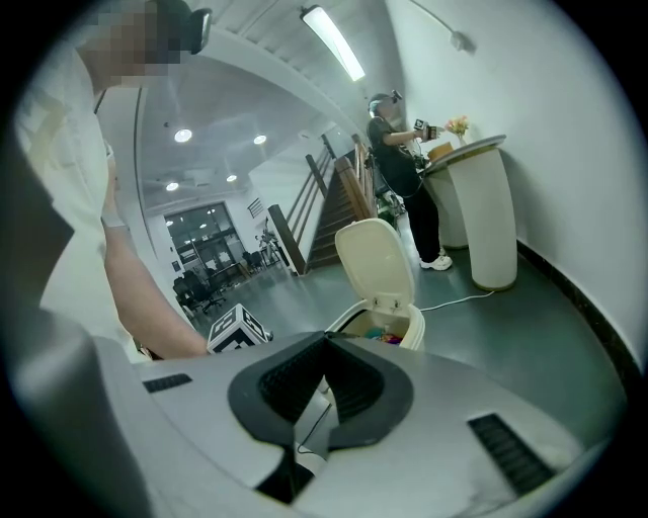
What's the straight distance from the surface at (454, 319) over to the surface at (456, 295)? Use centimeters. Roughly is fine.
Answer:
Roughly 19 cm
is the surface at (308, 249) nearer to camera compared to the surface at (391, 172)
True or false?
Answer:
False
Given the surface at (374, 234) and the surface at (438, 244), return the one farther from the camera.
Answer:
The surface at (438, 244)
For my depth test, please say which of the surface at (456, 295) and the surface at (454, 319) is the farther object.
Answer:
The surface at (456, 295)
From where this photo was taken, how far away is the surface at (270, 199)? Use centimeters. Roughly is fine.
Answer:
Roughly 263 cm
